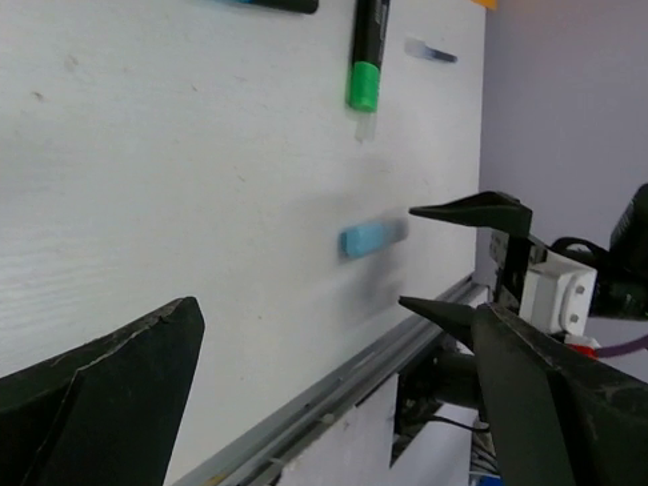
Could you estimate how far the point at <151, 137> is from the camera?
9.5 in
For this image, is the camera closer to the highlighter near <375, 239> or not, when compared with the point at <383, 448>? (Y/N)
Y
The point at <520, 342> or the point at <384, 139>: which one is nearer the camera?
the point at <520, 342>
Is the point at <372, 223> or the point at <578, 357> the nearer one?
the point at <578, 357>
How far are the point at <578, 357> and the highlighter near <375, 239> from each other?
13.6 in
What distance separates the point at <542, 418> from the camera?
3.6 in
